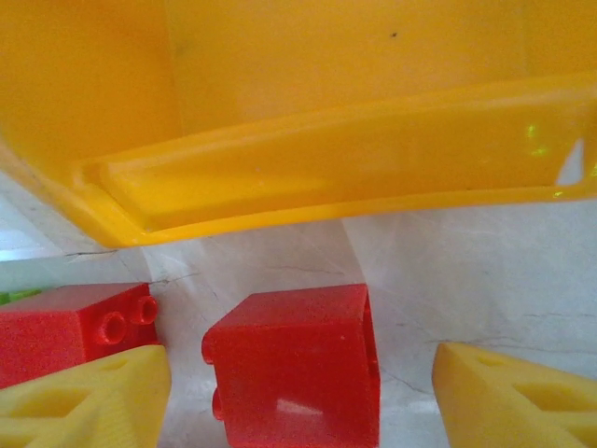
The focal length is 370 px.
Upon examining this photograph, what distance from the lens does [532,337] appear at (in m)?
0.102

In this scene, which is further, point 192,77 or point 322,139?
point 192,77

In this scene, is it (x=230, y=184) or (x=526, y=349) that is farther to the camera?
(x=526, y=349)

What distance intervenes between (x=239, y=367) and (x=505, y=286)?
0.076 metres

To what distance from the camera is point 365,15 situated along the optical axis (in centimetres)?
10.0

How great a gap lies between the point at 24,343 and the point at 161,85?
3.36 inches

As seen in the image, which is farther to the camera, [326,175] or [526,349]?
[526,349]

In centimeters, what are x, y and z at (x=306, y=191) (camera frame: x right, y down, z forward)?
(0.3, -0.7, 7.5)

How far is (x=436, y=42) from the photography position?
0.319ft

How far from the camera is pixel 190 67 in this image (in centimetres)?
11.2

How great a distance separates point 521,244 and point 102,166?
0.107m

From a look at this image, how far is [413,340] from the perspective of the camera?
0.110 meters

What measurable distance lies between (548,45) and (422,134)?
0.050 meters

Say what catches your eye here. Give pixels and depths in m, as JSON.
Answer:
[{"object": "red brick", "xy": [294, 370], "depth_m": 0.084}]

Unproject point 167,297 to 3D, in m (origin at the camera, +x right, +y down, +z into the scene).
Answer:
(-0.045, 0.025, 0.129)

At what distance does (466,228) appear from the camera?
0.339 ft

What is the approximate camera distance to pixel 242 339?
3.38 inches

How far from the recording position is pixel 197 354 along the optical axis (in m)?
0.129
